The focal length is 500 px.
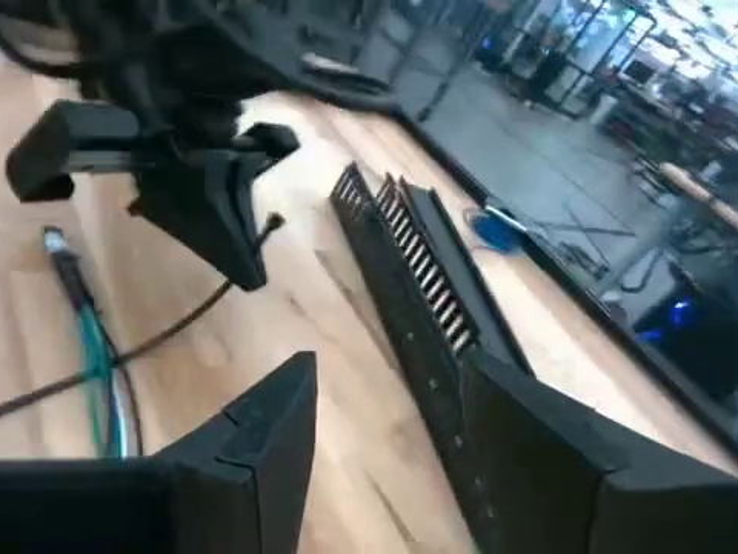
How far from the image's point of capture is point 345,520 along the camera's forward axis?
24.7cm

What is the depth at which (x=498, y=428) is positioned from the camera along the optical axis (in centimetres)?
8.6

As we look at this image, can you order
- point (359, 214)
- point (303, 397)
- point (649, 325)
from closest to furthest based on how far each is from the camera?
point (303, 397)
point (359, 214)
point (649, 325)

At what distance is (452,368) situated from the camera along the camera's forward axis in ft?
1.077

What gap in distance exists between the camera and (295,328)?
0.344m

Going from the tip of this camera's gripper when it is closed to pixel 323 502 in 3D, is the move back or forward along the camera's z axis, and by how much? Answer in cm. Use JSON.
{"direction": "forward", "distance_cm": 14.0}

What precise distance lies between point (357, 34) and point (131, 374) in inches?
138.23

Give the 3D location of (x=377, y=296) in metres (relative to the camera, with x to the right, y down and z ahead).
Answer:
(0.006, 0.016, 0.413)

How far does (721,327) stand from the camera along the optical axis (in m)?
2.252

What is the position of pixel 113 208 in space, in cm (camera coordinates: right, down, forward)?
(-18.3, -4.9, 34.4)

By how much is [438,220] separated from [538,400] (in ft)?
1.757

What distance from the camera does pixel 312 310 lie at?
1.206 ft

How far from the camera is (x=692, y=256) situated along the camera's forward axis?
2410 millimetres

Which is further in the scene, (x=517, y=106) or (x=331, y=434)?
(x=517, y=106)

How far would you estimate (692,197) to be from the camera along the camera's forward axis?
241.9cm

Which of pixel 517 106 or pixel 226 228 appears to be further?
pixel 517 106

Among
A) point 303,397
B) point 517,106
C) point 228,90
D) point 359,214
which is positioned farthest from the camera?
point 517,106

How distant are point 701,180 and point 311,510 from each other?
2736mm

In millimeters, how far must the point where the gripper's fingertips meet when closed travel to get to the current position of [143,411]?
184

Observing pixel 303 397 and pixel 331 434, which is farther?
pixel 331 434

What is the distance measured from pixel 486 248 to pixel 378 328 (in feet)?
0.906

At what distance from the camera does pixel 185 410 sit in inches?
10.02

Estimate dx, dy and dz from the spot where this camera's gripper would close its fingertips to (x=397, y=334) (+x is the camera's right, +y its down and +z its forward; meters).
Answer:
(0.017, 0.025, 0.273)

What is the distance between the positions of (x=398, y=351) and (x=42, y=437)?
236 millimetres

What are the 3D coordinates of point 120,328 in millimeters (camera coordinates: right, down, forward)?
(-141, 29, 273)

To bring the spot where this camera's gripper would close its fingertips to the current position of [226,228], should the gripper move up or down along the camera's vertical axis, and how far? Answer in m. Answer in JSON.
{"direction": "up", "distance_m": 0.046}
